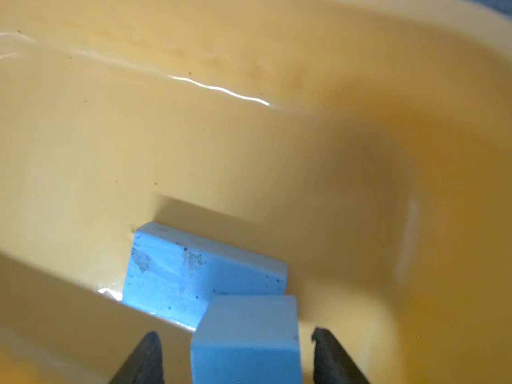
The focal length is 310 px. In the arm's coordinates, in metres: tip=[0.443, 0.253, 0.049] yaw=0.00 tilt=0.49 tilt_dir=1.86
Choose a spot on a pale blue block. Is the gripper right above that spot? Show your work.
Pale blue block: pixel (183, 268)
Spot straight below the gripper: (238, 345)
Offset right in the image ≈ -0.023 m
Offset up in the image ≈ 0.016 m
Image right, in the arm's axes = (cos(yaw), sin(yaw)) = (cos(0.00), sin(0.00)) = (1.000, 0.000)
Image up, in the arm's axes = (-sin(yaw), cos(yaw)) = (0.000, 1.000)
Move = offset right × image right + offset up × image up = -0.023 × (1.000, 0.000) + 0.016 × (0.000, 1.000) = (-0.023, 0.016) m
New position = tip + move = (0.443, 0.253) + (-0.023, 0.016) = (0.420, 0.269) m
Length of the move = √((-0.023)² + 0.016²) = 0.028 m
Lined up (within 0.02 m)? 0.028 ≥ 0.02, so no
